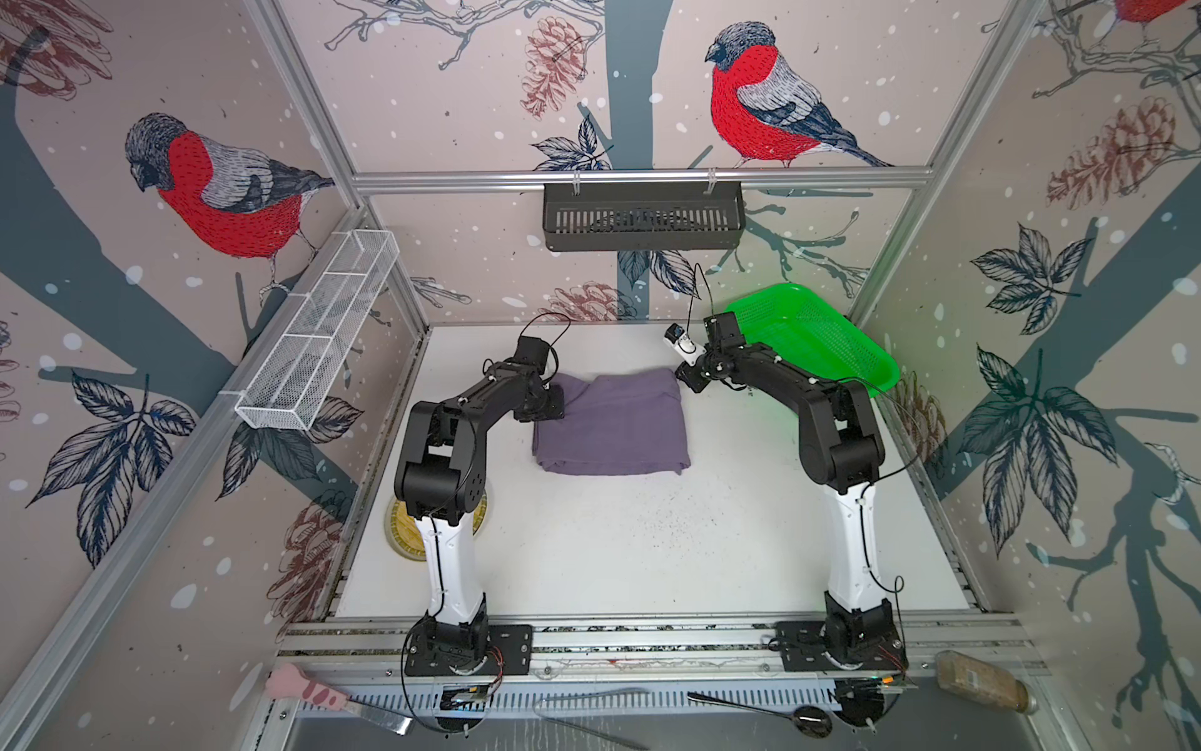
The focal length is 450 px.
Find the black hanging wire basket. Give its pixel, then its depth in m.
(577, 217), 0.974 m
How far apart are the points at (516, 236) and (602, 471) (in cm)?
59.8
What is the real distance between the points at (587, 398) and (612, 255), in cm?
37.2
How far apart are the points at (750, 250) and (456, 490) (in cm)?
90.5
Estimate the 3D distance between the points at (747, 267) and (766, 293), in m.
0.087
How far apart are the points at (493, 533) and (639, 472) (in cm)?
31.2
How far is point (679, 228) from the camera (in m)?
1.094
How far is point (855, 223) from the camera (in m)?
1.063
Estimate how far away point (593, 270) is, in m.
1.174
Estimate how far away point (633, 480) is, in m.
0.951
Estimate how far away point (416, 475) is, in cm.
54.6
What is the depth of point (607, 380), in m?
1.039
